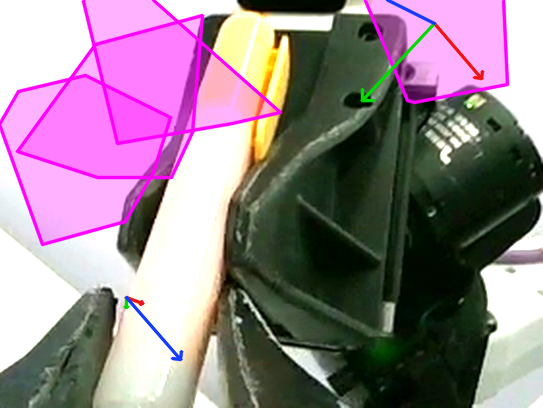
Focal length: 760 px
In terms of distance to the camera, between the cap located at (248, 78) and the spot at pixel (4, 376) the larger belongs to the cap located at (248, 78).
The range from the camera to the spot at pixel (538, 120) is 75.8 centimetres.
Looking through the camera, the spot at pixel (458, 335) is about 33.3 centimetres away.
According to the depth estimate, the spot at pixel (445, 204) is 29.6 centimetres from the camera.
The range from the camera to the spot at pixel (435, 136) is 30.2 centimetres.
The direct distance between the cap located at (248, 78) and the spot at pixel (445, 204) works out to 14.8 centimetres.
